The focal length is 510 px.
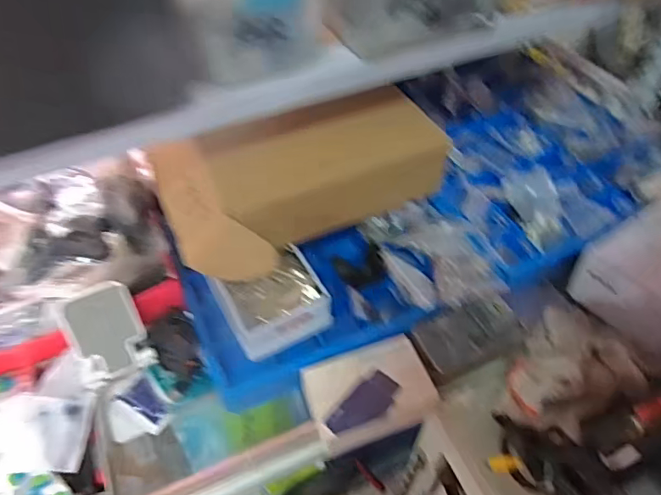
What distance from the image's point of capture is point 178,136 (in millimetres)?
467

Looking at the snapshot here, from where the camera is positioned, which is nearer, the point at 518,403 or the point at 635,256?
the point at 518,403

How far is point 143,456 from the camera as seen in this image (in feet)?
2.244

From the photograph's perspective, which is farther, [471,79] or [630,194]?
[471,79]

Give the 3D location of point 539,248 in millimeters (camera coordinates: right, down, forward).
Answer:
(260, 2, 636)

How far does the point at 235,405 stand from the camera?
52.8 cm

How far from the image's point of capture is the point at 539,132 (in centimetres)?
76.9

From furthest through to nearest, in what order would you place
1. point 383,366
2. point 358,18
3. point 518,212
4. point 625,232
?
point 518,212, point 625,232, point 383,366, point 358,18

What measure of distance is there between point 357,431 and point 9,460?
31.9cm

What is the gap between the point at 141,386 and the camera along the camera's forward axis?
536mm

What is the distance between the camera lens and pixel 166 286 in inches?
21.35

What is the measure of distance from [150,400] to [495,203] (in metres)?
0.483

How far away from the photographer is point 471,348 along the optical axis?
53.7 centimetres

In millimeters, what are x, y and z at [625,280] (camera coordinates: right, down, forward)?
(323, 36, 560)

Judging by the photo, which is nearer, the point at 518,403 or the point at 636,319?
the point at 518,403

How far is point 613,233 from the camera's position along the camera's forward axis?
0.591 m

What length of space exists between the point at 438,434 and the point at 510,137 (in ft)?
1.497

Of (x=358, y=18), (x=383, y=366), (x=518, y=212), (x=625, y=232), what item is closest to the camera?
(x=358, y=18)

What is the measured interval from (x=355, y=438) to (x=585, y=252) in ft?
1.117

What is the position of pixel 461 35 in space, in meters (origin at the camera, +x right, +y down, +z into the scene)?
(0.133, -0.216, 0.517)

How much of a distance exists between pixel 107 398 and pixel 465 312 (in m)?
0.393

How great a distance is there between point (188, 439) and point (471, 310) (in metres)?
0.416

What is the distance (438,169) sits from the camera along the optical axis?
0.592 metres
